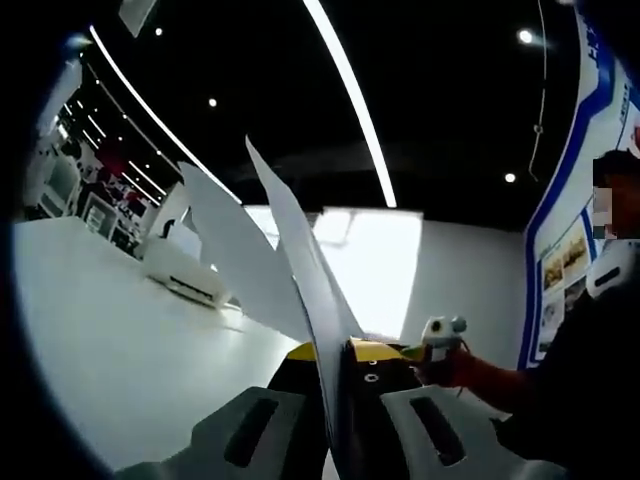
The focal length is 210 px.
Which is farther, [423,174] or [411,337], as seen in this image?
[423,174]

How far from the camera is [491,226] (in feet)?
7.592

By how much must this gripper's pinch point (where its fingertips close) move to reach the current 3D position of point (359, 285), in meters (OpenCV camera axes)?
(0.291, 0.507, 2.523)

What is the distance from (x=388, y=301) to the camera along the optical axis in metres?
2.384

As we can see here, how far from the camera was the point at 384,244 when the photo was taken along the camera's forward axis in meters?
2.843

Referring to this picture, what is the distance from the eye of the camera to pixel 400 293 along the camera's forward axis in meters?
2.382

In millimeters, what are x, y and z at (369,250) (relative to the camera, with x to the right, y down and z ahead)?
(448, 120, 2886)

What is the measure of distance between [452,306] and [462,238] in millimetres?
926

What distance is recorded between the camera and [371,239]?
297.2 cm

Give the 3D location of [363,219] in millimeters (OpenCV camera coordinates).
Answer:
(410, -342, 3229)

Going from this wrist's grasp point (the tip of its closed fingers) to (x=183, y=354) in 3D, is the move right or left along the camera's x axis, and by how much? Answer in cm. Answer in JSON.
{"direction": "left", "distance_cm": 20.8}

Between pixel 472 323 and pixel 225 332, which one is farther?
pixel 472 323

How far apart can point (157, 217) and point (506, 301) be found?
22.099 feet

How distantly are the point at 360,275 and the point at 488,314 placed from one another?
1.695 m

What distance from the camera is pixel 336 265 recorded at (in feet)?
9.671

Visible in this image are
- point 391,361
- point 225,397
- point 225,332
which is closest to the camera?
point 391,361

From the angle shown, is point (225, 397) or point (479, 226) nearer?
point (225, 397)

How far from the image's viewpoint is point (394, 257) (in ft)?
8.801

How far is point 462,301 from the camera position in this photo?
6.612 feet

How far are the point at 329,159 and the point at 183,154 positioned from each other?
11.012 feet

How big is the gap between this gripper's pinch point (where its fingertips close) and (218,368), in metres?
0.234

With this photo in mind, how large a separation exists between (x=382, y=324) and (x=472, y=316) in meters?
1.049

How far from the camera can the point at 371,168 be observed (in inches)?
106.20

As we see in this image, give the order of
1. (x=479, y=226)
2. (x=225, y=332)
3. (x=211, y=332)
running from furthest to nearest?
(x=479, y=226) → (x=225, y=332) → (x=211, y=332)

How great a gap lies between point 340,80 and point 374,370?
92.44 inches

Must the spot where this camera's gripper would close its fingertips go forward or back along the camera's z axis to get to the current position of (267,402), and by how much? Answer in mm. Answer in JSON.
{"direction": "back", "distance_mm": 73}

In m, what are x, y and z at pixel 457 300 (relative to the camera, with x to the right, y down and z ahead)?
(1.363, 0.664, 2.048)
